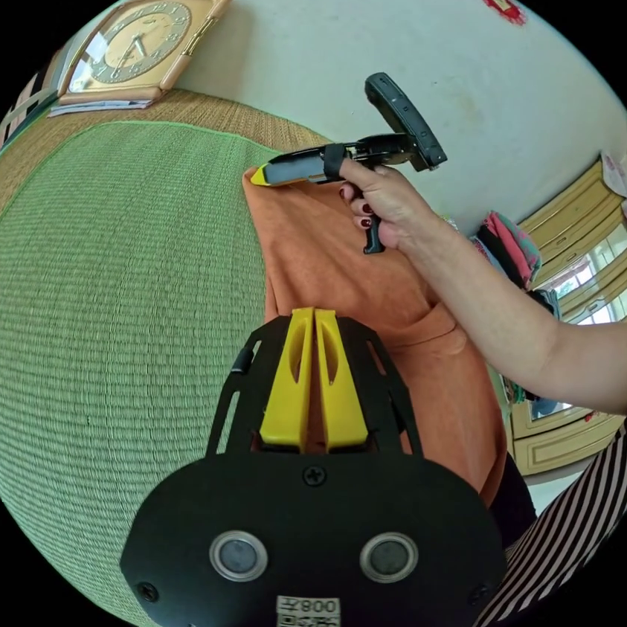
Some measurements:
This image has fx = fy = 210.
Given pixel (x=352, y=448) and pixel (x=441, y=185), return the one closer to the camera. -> pixel (x=352, y=448)
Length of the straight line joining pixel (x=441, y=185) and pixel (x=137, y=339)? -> 124.5 centimetres
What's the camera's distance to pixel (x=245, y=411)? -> 6.8 centimetres
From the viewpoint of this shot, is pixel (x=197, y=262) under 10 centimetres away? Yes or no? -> no
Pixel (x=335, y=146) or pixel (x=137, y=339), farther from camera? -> pixel (x=335, y=146)
